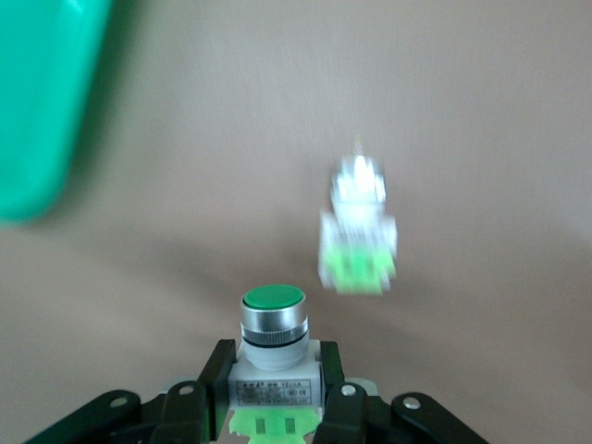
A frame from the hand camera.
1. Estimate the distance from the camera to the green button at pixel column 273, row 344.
0.138m
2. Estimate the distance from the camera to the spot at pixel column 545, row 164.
0.203m
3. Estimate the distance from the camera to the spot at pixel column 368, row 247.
0.182m
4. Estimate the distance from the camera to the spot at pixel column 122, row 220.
0.205m
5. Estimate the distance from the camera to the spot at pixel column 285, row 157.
0.202m
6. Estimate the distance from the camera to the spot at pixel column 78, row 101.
0.168m
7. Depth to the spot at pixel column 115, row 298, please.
0.211m
